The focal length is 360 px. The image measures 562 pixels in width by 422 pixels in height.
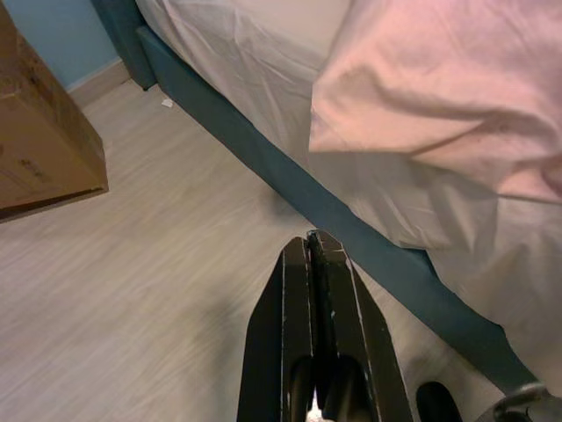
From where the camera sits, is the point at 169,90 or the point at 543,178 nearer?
the point at 543,178

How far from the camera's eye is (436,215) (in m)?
0.475

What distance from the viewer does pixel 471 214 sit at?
42.8 centimetres

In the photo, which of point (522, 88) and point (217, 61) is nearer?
point (522, 88)

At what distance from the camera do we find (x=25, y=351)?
712 mm

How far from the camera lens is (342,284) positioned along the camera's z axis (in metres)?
0.077

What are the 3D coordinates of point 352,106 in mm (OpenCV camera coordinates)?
(64, -98, 355)

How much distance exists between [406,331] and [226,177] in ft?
1.809

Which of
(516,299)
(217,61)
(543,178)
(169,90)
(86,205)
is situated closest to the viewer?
(543,178)

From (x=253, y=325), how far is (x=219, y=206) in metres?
0.815

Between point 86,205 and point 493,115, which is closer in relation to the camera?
point 493,115

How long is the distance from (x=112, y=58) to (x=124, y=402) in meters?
0.895

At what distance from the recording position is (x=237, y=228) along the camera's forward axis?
2.767 feet

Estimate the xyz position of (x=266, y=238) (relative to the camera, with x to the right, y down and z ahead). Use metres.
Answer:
(-0.049, 0.077, 0.829)

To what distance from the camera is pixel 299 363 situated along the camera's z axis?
0.211 feet

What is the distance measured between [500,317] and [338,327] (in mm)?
512

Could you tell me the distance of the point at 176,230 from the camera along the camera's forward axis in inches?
33.20

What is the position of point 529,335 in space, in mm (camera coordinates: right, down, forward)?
(308, 167, 453)

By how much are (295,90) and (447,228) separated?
29.8 centimetres

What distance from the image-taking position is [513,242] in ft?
1.304

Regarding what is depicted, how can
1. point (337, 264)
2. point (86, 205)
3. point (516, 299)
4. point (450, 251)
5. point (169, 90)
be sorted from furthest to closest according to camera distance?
point (169, 90) → point (86, 205) → point (450, 251) → point (516, 299) → point (337, 264)

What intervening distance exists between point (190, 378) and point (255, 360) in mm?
716

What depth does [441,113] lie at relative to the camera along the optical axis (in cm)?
34.2
